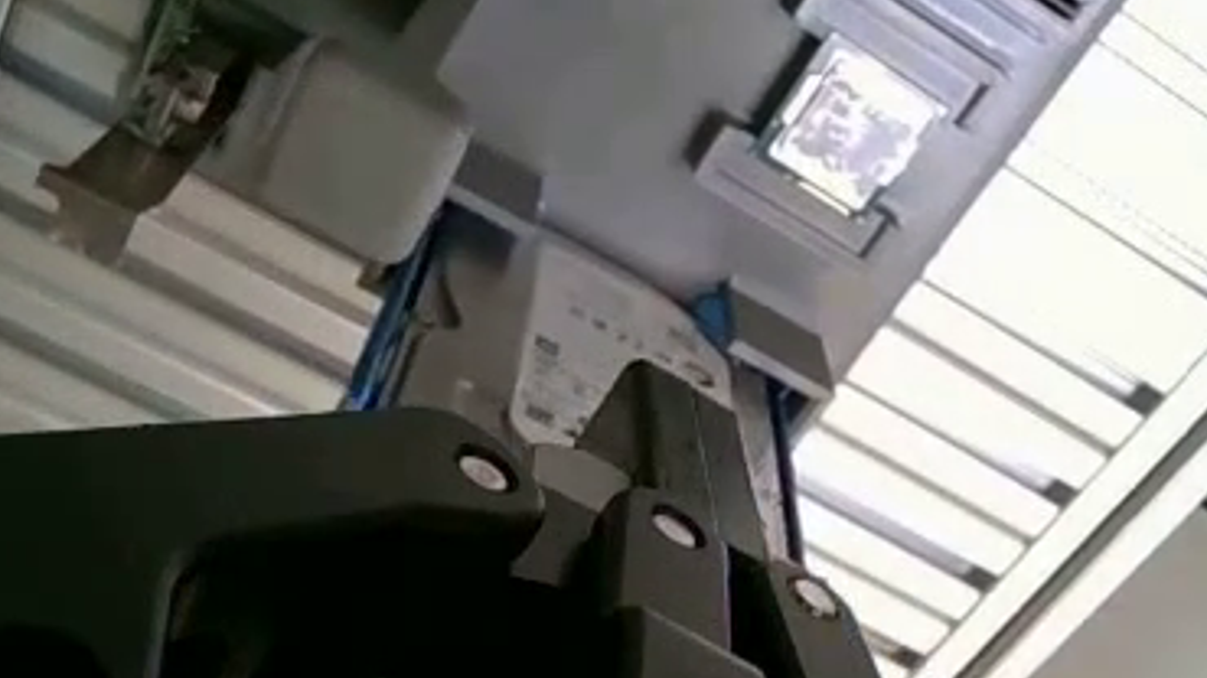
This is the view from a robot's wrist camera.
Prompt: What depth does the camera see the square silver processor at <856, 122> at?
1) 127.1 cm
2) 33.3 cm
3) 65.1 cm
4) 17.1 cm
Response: 2

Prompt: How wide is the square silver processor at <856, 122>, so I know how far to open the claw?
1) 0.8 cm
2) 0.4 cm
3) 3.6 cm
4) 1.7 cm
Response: 3

